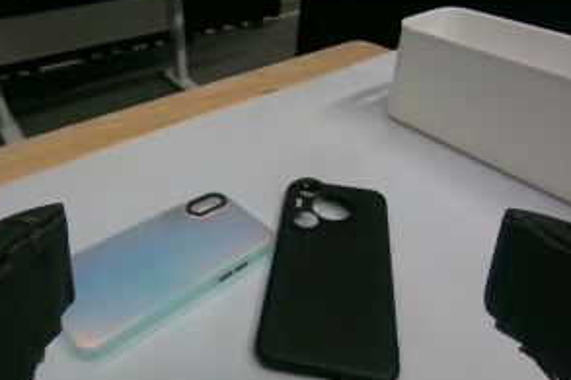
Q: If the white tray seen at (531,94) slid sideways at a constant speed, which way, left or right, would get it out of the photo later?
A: left
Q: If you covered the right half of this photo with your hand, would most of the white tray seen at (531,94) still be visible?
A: no
